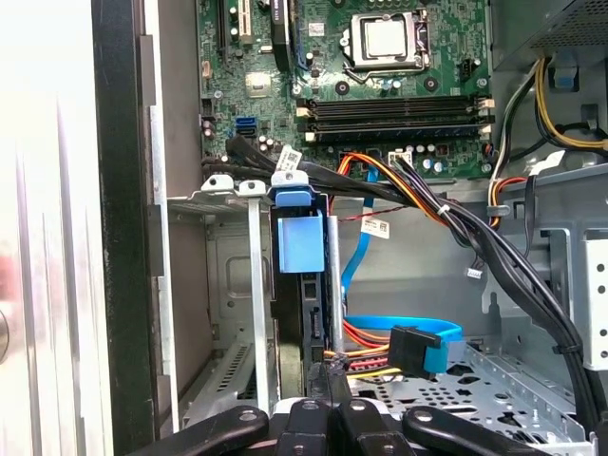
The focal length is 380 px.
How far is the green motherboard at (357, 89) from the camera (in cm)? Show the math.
Real size ≈ 24.4 cm
Edge pixels: (200, 89), (489, 89)
Size in pixels = 489 − 200 = 289 px
Distance = focal length × real size ÷ size in pixels = 380 × 24.4 ÷ 289 = 32.1 cm
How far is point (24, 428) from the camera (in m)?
0.338
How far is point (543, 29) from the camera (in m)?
0.260
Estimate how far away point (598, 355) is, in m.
0.172
